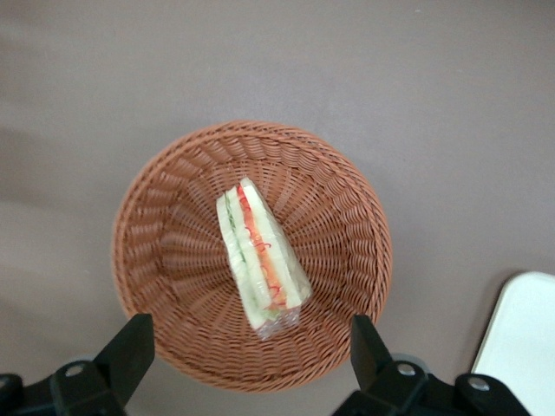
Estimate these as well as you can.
**Which way to the basket @ (173, 155) from the tool tip, left or right?**
left

**how much to nudge the hand left or right for the tray @ (525, 346)
[cm] Count left as positive.**
-31.2

**how far ahead of the gripper tips is the sandwich @ (260, 260) along its axis
[cm]**
13.5

**Would the gripper still be short of the tray @ (525, 346) after advancing 50 centimeters in the direction it points?**
Nope.

**How far vertically does the tray @ (525, 346) sit from the gripper's forward line, in the gripper's own frame (cm)? Positive means down.**
14.9

